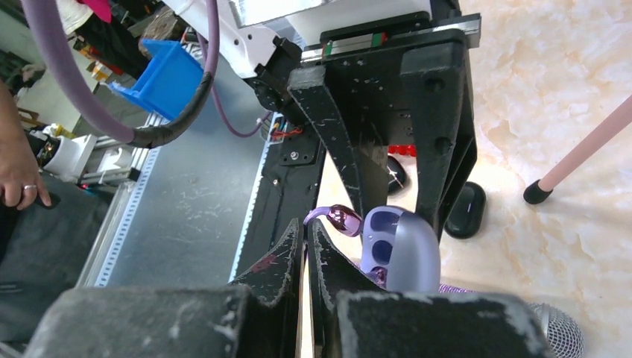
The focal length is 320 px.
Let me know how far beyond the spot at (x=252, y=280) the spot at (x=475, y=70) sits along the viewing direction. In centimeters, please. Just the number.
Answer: 35.9
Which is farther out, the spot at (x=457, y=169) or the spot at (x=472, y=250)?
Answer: spot at (x=472, y=250)
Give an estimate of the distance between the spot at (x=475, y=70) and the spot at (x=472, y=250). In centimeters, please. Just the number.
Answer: 24.8
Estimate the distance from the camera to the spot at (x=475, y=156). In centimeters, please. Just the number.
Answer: 19.0
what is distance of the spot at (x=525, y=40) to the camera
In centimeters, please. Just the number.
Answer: 41.8
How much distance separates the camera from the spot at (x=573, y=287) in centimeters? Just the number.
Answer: 29.4
